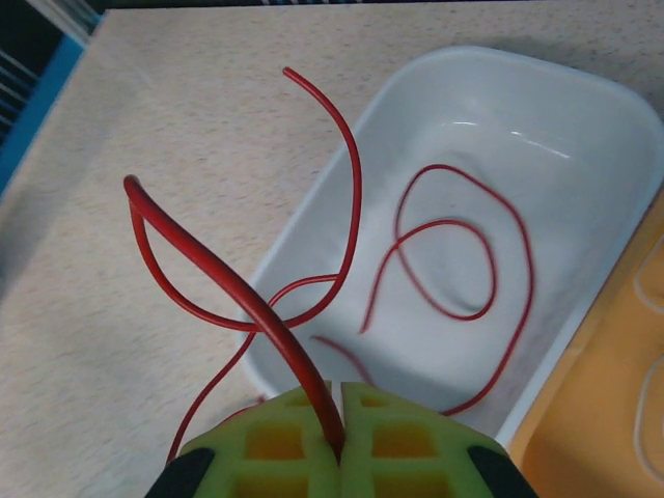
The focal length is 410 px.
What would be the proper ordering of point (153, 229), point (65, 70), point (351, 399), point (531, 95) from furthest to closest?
point (65, 70) → point (153, 229) → point (531, 95) → point (351, 399)

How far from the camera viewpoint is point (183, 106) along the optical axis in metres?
0.423

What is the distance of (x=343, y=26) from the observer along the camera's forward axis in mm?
383

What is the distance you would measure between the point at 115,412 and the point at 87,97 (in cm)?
37.7

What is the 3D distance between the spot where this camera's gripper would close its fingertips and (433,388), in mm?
180

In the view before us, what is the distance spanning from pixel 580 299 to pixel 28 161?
1.919ft

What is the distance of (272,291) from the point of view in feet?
0.858

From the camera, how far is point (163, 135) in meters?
0.420

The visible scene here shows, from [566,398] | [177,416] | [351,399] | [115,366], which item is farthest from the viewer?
[115,366]

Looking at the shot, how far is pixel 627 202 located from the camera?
0.206 metres

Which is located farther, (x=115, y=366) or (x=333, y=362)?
(x=115, y=366)

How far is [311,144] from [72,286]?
0.893 ft

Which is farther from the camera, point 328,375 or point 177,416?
point 177,416

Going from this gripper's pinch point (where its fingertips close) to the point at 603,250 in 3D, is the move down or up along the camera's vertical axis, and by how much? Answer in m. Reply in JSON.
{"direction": "up", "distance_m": 0.036}

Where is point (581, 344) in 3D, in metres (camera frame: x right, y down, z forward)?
(0.111, 0.041, 0.181)

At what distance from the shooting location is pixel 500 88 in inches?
10.27

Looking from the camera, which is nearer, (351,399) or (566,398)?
(351,399)

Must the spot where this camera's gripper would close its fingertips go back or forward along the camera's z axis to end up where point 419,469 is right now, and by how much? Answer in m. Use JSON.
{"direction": "back", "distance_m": 0.034}

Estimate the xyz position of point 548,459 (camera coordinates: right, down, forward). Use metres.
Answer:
(0.118, 0.113, 0.220)

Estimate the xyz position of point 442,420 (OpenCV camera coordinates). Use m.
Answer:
(0.019, 0.030, 0.072)

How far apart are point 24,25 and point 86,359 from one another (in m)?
0.467

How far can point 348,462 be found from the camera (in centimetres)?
6.0

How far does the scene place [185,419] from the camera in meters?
0.308

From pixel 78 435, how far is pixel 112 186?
238 mm

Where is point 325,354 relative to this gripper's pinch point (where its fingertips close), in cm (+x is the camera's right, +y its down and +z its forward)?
(-0.7, 3.6, 19.1)

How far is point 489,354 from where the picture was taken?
250 millimetres

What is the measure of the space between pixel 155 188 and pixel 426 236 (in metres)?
0.271
